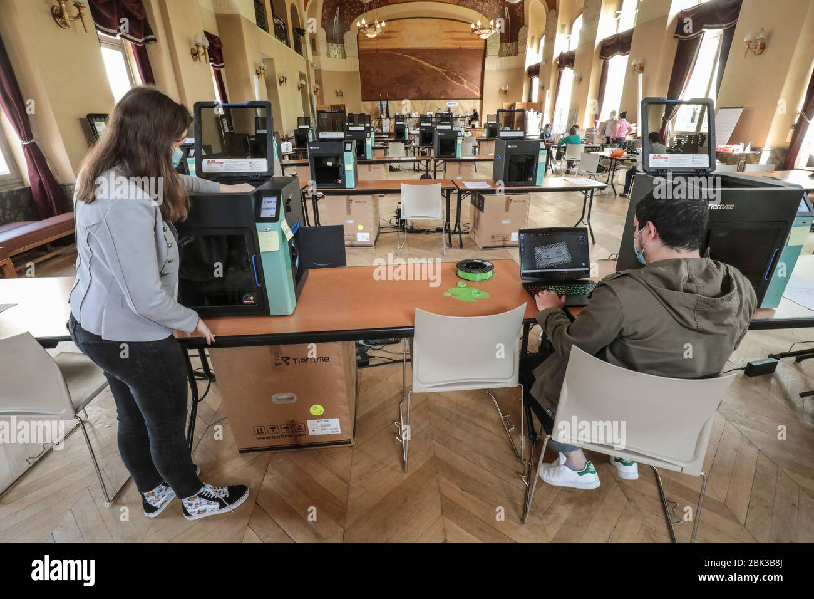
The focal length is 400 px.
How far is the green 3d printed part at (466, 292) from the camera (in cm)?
175.9
